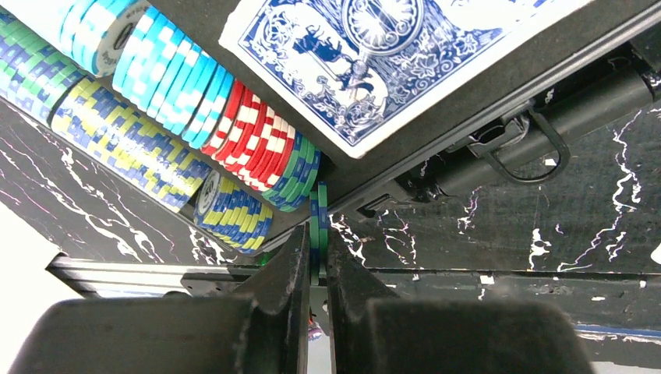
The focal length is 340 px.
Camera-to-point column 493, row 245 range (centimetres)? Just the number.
22.8
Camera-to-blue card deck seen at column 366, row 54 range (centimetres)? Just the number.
10.2
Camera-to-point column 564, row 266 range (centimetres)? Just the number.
22.5
